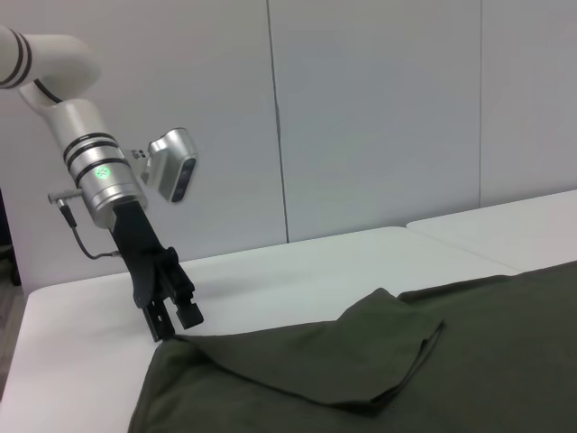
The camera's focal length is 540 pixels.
Compute the depth of pixel (360, 83) in camera coordinates. Answer in cm. Reply in plain English. Measured from the camera, pixel (360, 83) is 90.6 cm away.
What is the direct line distance between pixel (65, 177) and pixel (535, 175)? Answer in cm. Reply in plain English. Pixel (65, 177) and pixel (535, 175) are 84.2 cm apart.
Quick sanity check: pixel (254, 356) more than 80 cm out from the camera? True or false? False
I need the actual distance from pixel (435, 148) to pixel (401, 218), not the on-screen one. Answer in cm. Reply in plain English. The real-world distance between pixel (435, 148) and pixel (401, 218) is approximately 13.9 cm.
Between pixel (401, 218) and pixel (65, 177), which is further from where the shot was taken? Reply in plain English. Comparing pixel (401, 218) and pixel (65, 177), the more distant object is pixel (401, 218).
